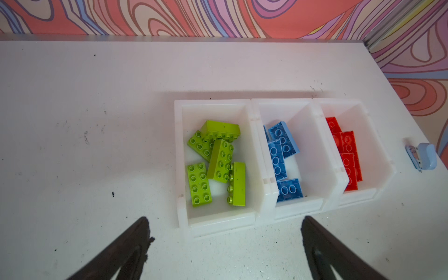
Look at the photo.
Tell me the name of whichever is closer to the gripper's fingertips, the small red studded plastic brick at 347,156 or the lime green lego at 198,181. -> lime green lego
in the photo, which way should the gripper shift sideways to get out of the way of the small blue brick at 279,131? -> left
In the camera image, is the lime green lego at 198,181 up or down from the small blue brick at 279,131? -> down
